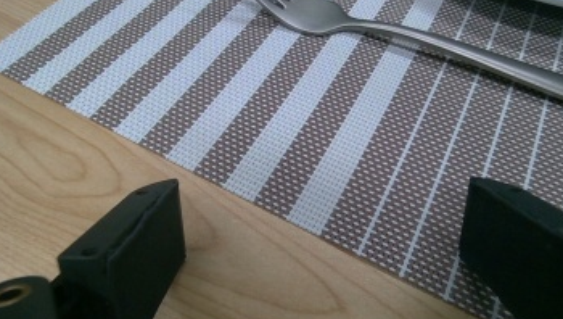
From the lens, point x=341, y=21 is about 0.15 m away.
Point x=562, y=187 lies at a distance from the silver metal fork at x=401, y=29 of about 0.08 m.
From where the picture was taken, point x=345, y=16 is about 0.15 m away.
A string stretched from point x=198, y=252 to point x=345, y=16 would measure 0.11 m.
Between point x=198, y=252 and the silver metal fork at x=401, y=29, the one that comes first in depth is point x=198, y=252.
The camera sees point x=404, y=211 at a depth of 0.11 m.
